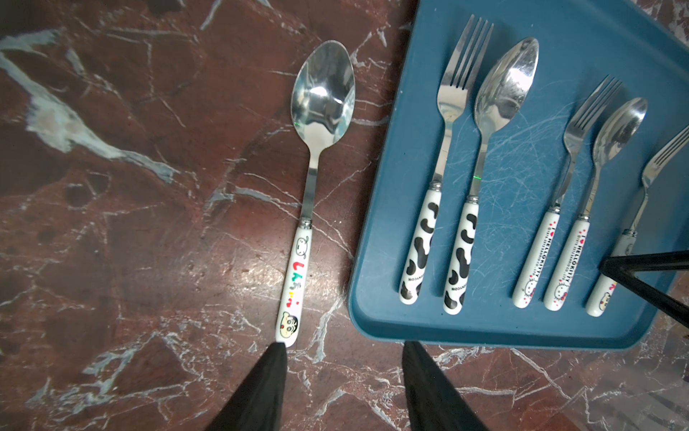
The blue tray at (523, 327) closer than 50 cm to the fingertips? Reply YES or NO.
YES

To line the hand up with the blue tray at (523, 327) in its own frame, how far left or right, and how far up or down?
17.8 cm to the right; 11.4 cm down

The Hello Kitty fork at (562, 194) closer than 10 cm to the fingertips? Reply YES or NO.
NO

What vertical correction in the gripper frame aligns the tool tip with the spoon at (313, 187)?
3.2 cm up

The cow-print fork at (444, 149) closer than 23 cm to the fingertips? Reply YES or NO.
YES

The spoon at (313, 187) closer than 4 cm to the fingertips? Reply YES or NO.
NO

